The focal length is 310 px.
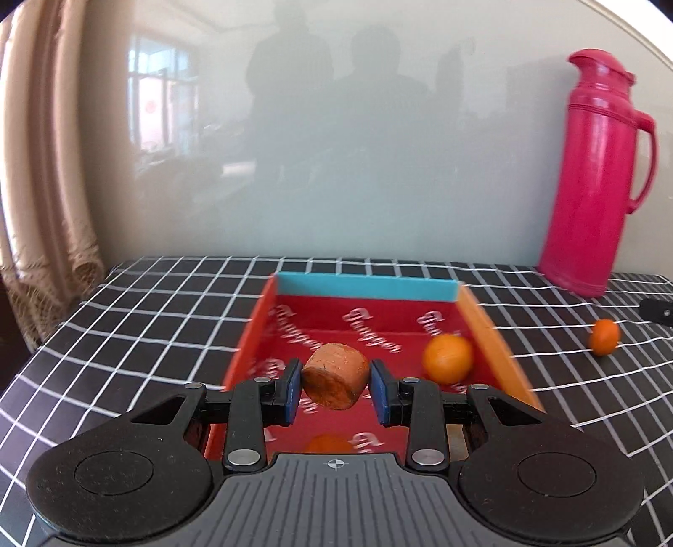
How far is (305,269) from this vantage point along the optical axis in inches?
15.79

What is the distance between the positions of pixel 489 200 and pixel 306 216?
284 mm

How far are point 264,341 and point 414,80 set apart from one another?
38.8 cm

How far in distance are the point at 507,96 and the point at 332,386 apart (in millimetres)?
473

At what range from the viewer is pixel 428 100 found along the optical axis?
36.8cm

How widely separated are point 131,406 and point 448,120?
0.492 m

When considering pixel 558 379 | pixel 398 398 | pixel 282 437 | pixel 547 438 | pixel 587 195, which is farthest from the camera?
pixel 587 195

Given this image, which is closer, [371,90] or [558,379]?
[558,379]

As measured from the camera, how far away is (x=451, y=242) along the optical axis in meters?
0.464

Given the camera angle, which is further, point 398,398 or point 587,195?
point 587,195

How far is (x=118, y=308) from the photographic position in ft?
0.983

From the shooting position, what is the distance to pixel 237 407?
8.1cm

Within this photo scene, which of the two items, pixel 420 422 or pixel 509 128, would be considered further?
pixel 509 128

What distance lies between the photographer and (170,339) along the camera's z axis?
262mm

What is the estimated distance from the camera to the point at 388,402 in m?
0.100

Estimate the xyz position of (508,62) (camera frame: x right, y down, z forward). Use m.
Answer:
(0.258, -0.341, 0.325)

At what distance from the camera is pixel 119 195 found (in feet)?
1.396

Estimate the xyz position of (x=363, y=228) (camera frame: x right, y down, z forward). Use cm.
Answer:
(4.0, -9.2, 45.9)

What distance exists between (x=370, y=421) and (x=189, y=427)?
15.1 centimetres

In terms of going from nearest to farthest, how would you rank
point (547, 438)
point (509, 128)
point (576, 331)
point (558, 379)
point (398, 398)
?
point (547, 438)
point (398, 398)
point (558, 379)
point (576, 331)
point (509, 128)

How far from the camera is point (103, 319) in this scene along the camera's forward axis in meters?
0.278

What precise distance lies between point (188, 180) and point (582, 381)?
56.1 centimetres

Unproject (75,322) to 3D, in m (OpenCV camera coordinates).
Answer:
(-0.297, 0.036, 0.265)
